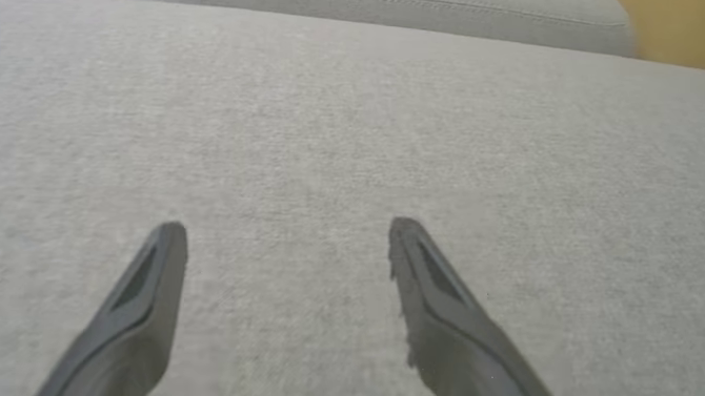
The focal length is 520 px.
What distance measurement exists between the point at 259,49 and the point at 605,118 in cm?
18.8

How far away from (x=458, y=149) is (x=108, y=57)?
17.2 cm

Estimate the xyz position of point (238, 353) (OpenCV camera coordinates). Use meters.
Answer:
(-0.032, 0.043, 0.140)

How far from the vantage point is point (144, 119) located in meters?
0.20

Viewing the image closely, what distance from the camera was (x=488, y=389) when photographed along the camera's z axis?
7.2 cm

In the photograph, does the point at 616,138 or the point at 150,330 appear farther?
the point at 616,138

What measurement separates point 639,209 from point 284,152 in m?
0.15

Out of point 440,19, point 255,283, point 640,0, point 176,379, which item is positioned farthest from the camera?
point 640,0

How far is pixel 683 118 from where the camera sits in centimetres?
31.1

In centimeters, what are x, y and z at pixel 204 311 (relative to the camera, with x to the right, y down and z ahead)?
(-4.3, 3.3, 14.6)

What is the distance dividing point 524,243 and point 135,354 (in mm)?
156

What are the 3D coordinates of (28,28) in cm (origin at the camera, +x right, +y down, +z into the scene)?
(-16.8, -8.9, 24.6)

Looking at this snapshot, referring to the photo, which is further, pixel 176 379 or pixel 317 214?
pixel 317 214

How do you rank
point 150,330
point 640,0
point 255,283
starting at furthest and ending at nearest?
point 640,0 → point 255,283 → point 150,330

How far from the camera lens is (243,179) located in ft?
0.62

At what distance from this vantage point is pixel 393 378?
0.15 metres

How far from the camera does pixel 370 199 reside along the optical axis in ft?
0.64

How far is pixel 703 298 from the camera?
198mm

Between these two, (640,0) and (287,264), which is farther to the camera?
(640,0)

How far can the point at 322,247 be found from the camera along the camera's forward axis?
0.569ft

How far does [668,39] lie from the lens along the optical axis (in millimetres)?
626

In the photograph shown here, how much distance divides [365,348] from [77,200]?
0.350 feet

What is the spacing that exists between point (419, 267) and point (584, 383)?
9.9 cm
